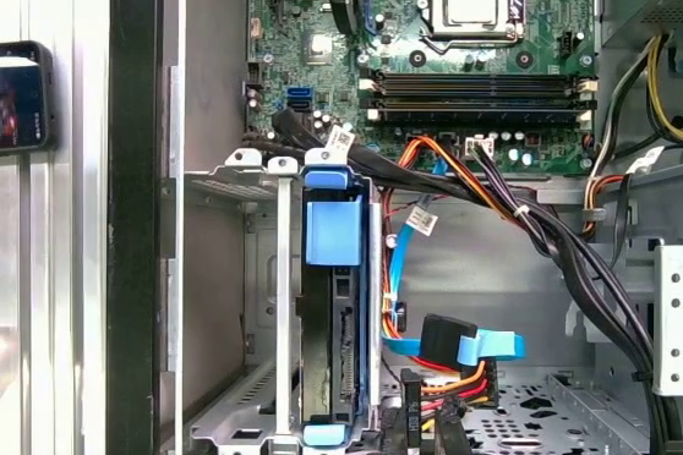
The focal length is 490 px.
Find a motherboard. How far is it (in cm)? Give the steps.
Position in the image: (453, 40)
Opposite edges: (247, 58), (594, 58)
Apparent span = 594 - 247 = 347 px
Real span ~ 24.2 cm
Distance from the camera = focal length * real span / apparent span = 490 * 24.2 / 347 = 34.2 cm
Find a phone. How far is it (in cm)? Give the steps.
Position in the image: (26, 61)
Opposite edges: (26, 42), (26, 151)
Apparent span = 151 - 42 = 109 px
Real span ~ 7.8 cm
Distance from the camera = focal length * real span / apparent span = 490 * 7.8 / 109 = 35.1 cm
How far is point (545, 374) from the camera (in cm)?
35.1
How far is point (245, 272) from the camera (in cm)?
35.0
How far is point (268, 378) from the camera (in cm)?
29.2
